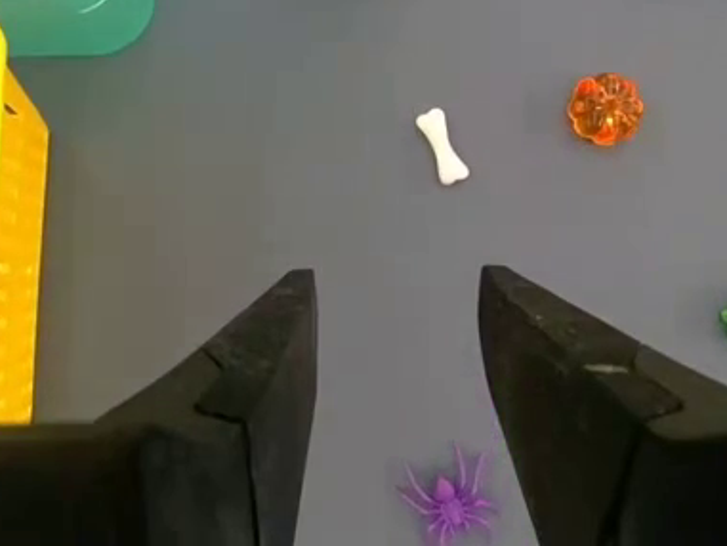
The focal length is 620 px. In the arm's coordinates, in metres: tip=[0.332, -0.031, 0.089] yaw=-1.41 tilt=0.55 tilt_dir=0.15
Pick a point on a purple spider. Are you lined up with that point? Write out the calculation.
Purple spider: at (455, 504)
Spot straight below the gripper: (364, 313)
Offset right in the picture ~ 0.028 m
Offset up in the picture ~ -0.059 m
Picture right, in the arm's axes = (cos(yaw), sin(yaw)) = (cos(-1.41), sin(-1.41)) = (0.160, -0.987)
Picture up, in the arm's axes = (-sin(yaw), cos(yaw)) = (0.987, 0.160)
Move = offset right * picture right + offset up * picture up = 0.028 * (0.160, -0.987) + (-0.059) * (0.987, 0.160) = (-0.054, -0.037) m
Target = tip + move = (0.332, -0.031) + (-0.054, -0.037) = (0.278, -0.068) m
Distance to move = sqrt((-0.054)**2 + (-0.037)**2) = 0.065 m
Lined up (within 0.02 m)? 0.065 >= 0.02, so no
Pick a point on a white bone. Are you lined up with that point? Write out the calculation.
White bone: at (434, 123)
Spot straight below the gripper: (364, 313)
Offset right in the picture ~ 0.023 m
Offset up in the picture ~ 0.061 m
Picture right, in the arm's axes = (cos(yaw), sin(yaw)) = (cos(-1.41), sin(-1.41)) = (0.160, -0.987)
Picture up, in the arm's axes = (-sin(yaw), cos(yaw)) = (0.987, 0.160)
Move = offset right * picture right + offset up * picture up = 0.023 * (0.160, -0.987) + 0.061 * (0.987, 0.160) = (0.064, -0.013) m
Target = tip + move = (0.332, -0.031) + (0.064, -0.013) = (0.396, -0.044) m
Distance to move = sqrt(0.064**2 + (-0.013)**2) = 0.065 m
Lined up (within 0.02 m)? 0.065 >= 0.02, so no
